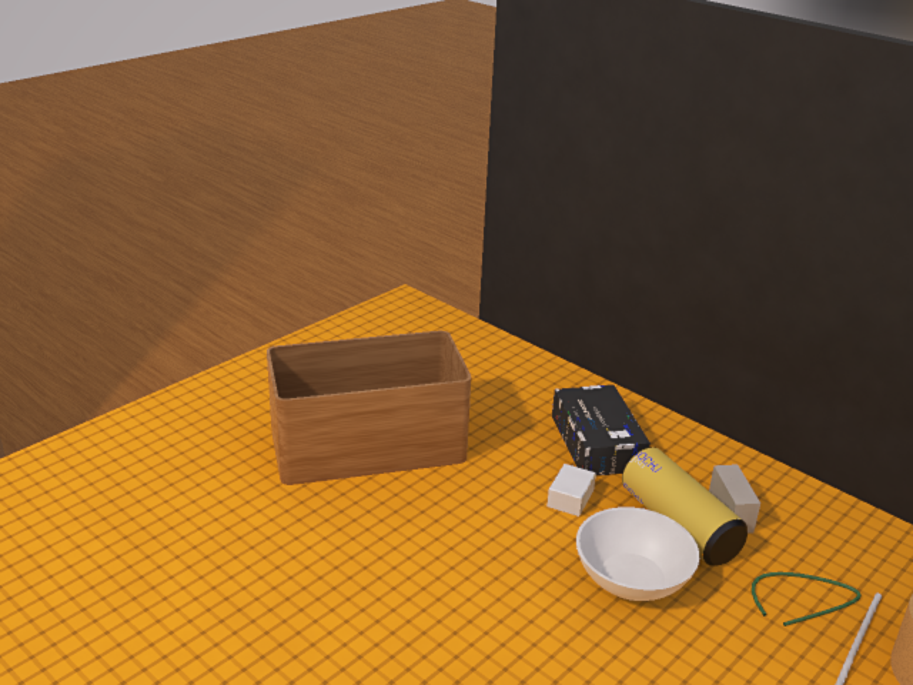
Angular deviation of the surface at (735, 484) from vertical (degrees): 89
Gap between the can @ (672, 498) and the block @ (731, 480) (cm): 1.0
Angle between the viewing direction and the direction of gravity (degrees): 60
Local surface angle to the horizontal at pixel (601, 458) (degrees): 90
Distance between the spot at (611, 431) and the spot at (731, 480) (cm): 13.4
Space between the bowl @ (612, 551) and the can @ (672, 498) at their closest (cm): 0.8
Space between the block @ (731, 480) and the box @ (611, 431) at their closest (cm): 6.9
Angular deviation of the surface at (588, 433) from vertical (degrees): 89
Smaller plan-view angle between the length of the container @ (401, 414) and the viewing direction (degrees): 74
